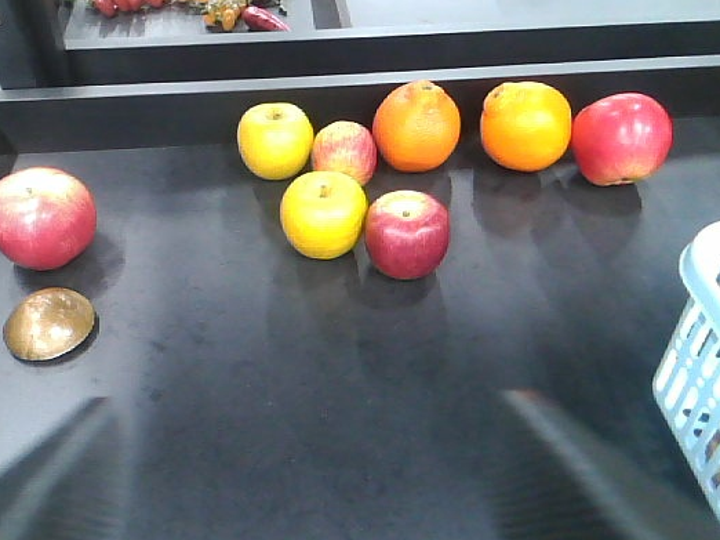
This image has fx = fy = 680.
Q1. How broad is the orange at (415, 129)? Measure in millimeters.
A1. 90 millimeters

Q2. Along the viewing direction, how far away is the dark red apple at (621, 138)? Measure in millimeters.
A2. 671 millimeters

Q3. In terms of distance to the camera, which is greater: the basket at (712, 374) or the orange at (415, 129)?
A3. the orange

Q4. How far apart, point to point, are the dark red apple at (621, 138) and the basket at (712, 374)? Measure in millimeters.
A4. 306 millimeters

